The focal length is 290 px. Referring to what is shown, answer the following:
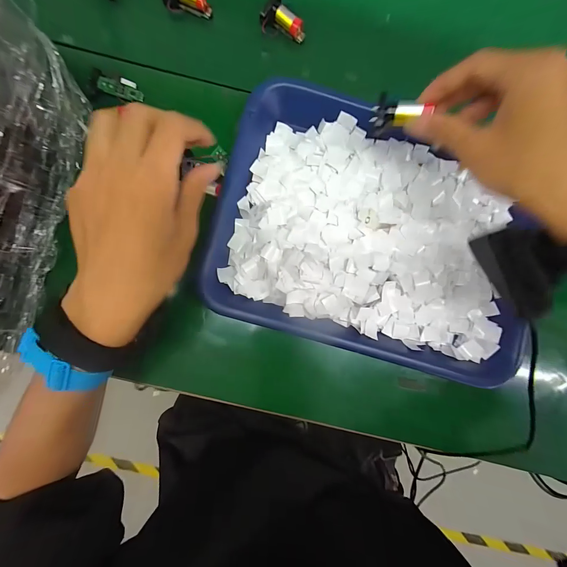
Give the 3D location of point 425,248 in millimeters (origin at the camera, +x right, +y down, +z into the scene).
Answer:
(152, -37, 305)

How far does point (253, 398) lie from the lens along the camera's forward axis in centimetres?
56.0

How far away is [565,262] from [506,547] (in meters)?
1.471

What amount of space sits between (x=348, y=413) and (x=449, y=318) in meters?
0.294

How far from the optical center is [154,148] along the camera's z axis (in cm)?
17.4

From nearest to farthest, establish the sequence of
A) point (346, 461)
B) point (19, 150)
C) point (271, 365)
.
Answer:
point (19, 150)
point (346, 461)
point (271, 365)

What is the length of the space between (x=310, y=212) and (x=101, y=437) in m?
0.513

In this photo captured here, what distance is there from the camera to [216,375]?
1.799 feet

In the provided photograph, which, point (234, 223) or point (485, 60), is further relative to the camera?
point (234, 223)

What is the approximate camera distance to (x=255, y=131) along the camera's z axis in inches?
11.71

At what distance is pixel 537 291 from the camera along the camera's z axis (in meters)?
0.197

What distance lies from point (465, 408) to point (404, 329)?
7.87 inches

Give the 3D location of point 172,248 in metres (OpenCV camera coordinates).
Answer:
(-0.074, -0.023, 0.189)

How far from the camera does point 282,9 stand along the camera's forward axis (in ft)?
1.026

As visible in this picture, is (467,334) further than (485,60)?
Yes

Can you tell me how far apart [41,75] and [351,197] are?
0.962ft

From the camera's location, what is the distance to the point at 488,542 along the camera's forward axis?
108.8 centimetres

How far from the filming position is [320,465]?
0.337 metres

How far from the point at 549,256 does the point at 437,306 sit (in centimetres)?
12.3

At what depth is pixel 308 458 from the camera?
33.7 centimetres

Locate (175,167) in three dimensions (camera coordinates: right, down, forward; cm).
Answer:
(-6.8, -7.2, 17.9)

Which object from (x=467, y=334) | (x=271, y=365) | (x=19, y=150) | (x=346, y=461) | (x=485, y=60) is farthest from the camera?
(x=271, y=365)

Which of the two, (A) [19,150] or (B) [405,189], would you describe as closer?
(A) [19,150]
